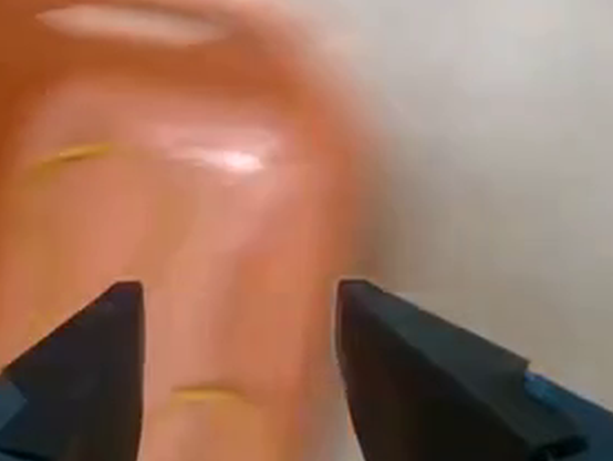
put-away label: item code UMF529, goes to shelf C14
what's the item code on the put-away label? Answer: the item code is UMF529.
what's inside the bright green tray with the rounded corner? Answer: the tray is orange rather than green, and all that shows in it is a couple of blurry yellowish streaks.
what depth is the spot at 74,289 at
In cm, please. Answer: approx. 18 cm
Give me the direct distance from the spot at 337,260 to the orange basket at pixel 105,218. In cm, please. Answer: approx. 6 cm
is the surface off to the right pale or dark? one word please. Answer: pale
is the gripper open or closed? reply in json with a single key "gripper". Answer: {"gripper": "open"}
